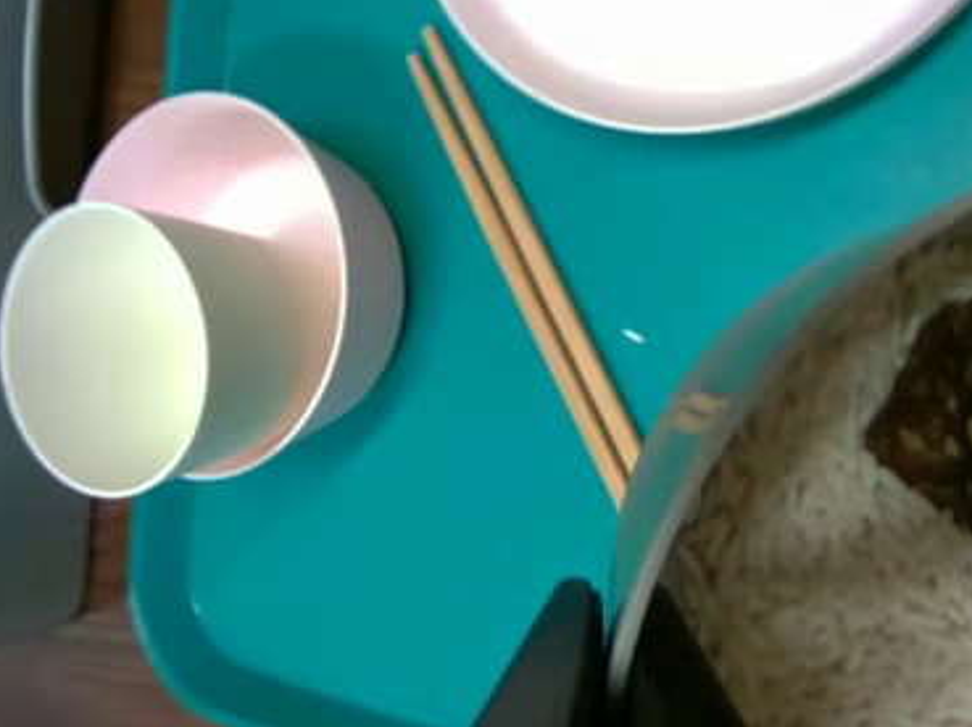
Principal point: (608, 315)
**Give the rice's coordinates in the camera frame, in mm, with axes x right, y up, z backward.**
(44, -51, -120)

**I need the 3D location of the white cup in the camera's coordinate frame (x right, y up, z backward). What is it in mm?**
(-131, -8, -242)

